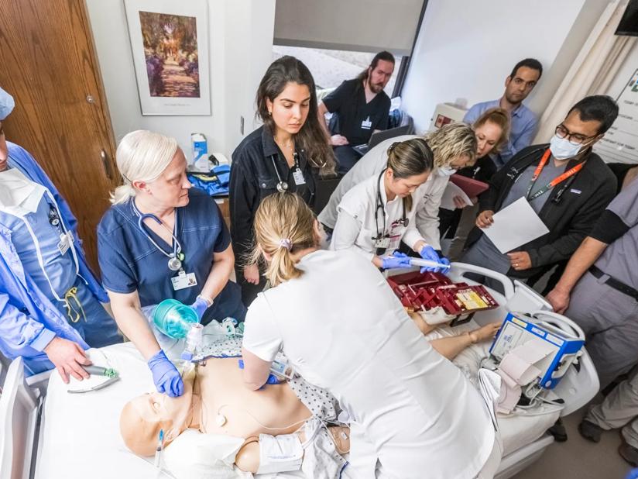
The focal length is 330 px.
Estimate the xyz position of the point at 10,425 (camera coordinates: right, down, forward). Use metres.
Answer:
(-1.06, 0.64, 1.03)

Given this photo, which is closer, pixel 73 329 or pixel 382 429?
pixel 382 429

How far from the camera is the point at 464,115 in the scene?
3.30 meters

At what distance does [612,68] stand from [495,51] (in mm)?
961

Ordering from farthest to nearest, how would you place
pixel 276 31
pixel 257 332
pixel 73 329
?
pixel 276 31, pixel 73 329, pixel 257 332

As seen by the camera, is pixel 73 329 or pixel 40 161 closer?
pixel 73 329

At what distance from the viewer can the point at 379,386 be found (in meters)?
0.98

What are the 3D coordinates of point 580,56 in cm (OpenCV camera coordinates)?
(206, -146, 285)

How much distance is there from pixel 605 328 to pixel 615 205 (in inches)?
26.6

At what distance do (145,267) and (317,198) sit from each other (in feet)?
6.84

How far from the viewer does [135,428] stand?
1.07 metres

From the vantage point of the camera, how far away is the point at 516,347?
5.06 ft

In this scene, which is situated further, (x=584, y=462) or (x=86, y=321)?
(x=584, y=462)

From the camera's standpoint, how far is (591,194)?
1.95 meters

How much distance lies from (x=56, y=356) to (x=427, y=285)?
1.76 meters

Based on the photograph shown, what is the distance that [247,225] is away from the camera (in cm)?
182

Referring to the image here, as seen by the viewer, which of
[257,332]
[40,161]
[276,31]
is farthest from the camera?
[276,31]

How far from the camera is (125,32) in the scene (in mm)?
2275

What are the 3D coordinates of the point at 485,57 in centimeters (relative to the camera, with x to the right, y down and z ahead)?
(165, -183, 351)

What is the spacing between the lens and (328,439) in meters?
1.26

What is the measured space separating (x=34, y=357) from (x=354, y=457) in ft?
4.53

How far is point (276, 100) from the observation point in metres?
1.61

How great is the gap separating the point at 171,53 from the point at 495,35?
304cm
